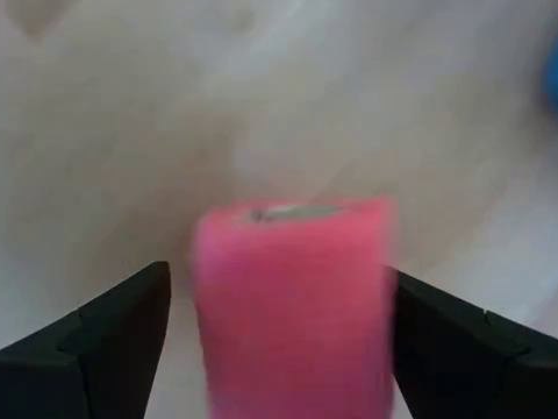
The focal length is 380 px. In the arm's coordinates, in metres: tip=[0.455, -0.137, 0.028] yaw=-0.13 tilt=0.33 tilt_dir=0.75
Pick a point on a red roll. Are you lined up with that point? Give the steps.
Red roll: at (294, 279)
Where the gripper would land: (269, 279)
Gap right in the picture: about -0.002 m
Gap up in the picture: about 0.007 m
Picture right, in the arm's axes = (cos(yaw), sin(yaw)) = (cos(-0.13), sin(-0.13)) = (0.992, -0.130)
Picture up, in the arm's axes = (-sin(yaw), cos(yaw)) = (0.130, 0.992)
Move = gap right * picture right + gap up * picture up = -0.002 * (0.992, -0.130) + 0.007 * (0.130, 0.992) = (-0.001, 0.007) m
Goal = tip + move = (0.455, -0.137) + (-0.001, 0.007) = (0.454, -0.130) m
Distance to move = sqrt((-0.001)^2 + 0.007^2) = 0.007 m
Lined up (within 0.02 m)? 0.007 < 0.02, so yes
